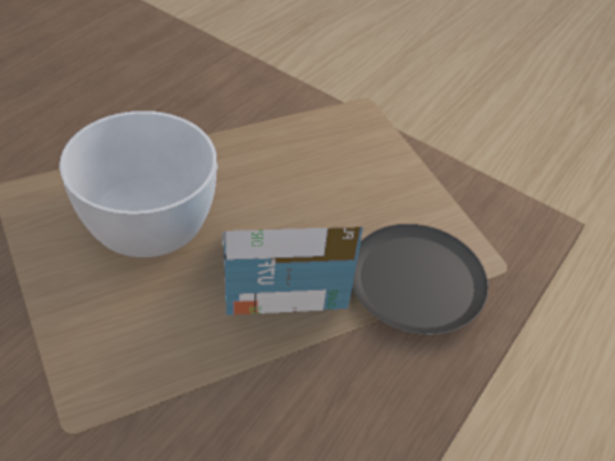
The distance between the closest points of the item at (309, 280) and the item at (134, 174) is 0.9 inches.
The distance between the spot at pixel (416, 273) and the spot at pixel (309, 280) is 5.2 inches.
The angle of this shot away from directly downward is 42 degrees.
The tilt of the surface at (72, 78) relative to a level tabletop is 0 degrees.
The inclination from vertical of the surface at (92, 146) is 5 degrees.
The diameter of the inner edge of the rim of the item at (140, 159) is 5.5 inches.
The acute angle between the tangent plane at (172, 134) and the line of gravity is 5 degrees.
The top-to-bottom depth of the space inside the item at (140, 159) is 3.0 inches.
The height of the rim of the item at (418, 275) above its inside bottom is 0.3 inches.
